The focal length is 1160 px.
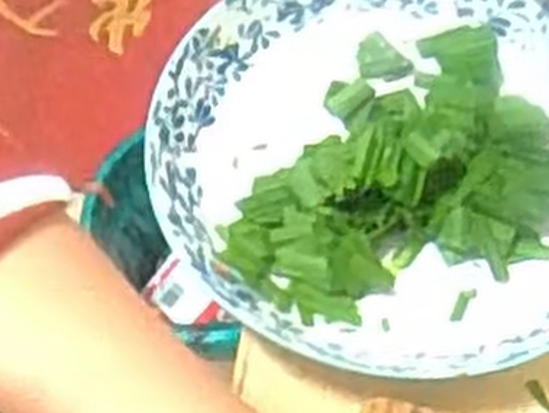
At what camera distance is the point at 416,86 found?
51.1 cm

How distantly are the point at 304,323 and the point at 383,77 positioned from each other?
4.85 inches

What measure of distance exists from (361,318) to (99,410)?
204 mm

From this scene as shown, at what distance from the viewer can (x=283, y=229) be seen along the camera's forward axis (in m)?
0.459

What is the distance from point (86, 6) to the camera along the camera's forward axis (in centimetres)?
165.4

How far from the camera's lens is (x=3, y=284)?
267 mm

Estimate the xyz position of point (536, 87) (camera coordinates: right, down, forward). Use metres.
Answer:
(0.116, -0.053, 0.514)

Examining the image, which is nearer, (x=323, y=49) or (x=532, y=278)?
(x=532, y=278)

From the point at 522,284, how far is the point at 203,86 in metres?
0.155

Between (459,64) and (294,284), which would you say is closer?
(294,284)

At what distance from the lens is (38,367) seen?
0.261m

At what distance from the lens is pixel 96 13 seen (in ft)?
5.457

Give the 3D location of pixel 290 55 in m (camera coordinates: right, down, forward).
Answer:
(0.007, -0.066, 0.516)

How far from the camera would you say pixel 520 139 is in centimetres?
47.9

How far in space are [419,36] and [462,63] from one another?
0.026 m

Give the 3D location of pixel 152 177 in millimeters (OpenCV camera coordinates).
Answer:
(-46, -11, 448)

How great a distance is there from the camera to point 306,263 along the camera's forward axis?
17.76 inches

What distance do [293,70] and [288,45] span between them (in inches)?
0.48

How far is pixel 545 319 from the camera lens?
1.444ft

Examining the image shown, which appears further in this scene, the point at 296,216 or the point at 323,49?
the point at 323,49

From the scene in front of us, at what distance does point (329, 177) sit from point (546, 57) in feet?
0.414
